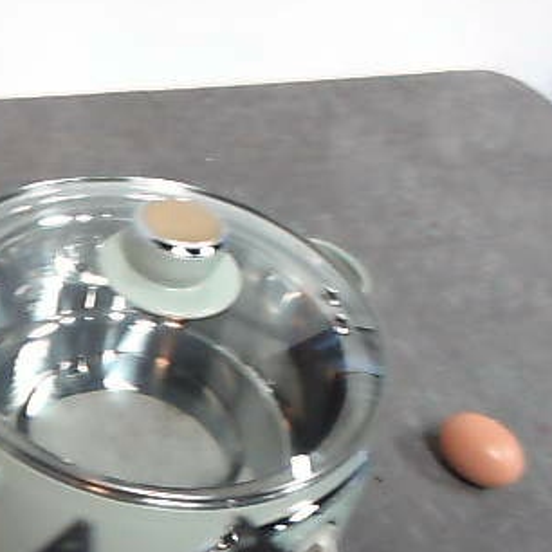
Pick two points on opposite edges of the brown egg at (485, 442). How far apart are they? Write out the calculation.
Real span ~ 4.5 cm
Edge pixels: (467, 480), (497, 420)
Span in pixels = sqrt((497 - 467)**2 + (480 - 420)**2) = 67 px
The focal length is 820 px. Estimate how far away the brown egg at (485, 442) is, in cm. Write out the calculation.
Depth = focal length * real span / span in pixels = 820 * 4.5 / 67 = 55.1 cm
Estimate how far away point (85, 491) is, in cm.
33.0
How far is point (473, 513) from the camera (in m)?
0.543
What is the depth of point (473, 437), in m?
0.548
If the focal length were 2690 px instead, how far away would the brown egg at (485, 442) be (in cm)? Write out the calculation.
Depth = focal length * real span / span in pixels = 2690 * 4.5 / 67 = 180.7 cm
